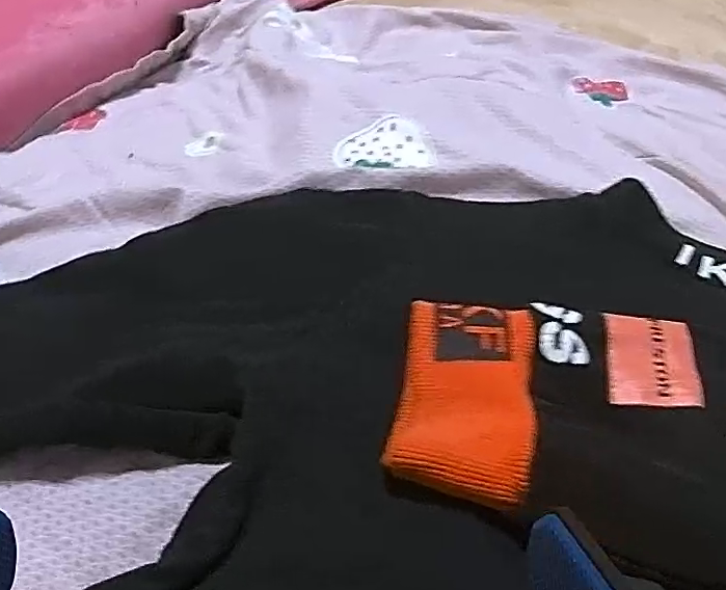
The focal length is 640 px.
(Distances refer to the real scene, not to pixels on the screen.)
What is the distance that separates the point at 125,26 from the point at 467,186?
1.263ft

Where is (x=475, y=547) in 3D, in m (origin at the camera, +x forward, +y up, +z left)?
(0.194, -0.081, -0.038)

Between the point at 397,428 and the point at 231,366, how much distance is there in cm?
6.6

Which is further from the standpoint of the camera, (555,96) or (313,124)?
(555,96)

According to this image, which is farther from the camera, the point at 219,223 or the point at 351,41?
the point at 351,41

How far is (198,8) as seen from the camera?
628 millimetres

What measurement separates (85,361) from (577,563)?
8.61 inches

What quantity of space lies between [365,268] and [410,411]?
8.0cm

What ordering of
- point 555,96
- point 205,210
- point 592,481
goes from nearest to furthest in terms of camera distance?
point 592,481 → point 205,210 → point 555,96

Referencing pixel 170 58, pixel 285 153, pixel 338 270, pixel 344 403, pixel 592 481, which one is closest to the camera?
pixel 592 481

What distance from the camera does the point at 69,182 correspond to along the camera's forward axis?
0.41m

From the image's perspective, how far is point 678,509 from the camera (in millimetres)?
185

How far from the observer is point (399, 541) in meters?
0.20

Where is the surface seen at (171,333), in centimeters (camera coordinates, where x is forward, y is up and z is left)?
(25.4, -1.6, 7.9)

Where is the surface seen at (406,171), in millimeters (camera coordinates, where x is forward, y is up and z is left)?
(352, 69, -25)

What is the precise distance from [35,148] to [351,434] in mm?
369

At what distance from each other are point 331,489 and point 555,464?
7.6 cm

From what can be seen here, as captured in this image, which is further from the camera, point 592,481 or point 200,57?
point 200,57

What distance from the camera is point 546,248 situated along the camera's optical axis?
0.994 feet

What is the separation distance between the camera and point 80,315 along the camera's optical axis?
28.4 cm

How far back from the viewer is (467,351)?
0.25 m

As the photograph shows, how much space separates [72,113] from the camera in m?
0.51

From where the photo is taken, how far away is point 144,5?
552mm
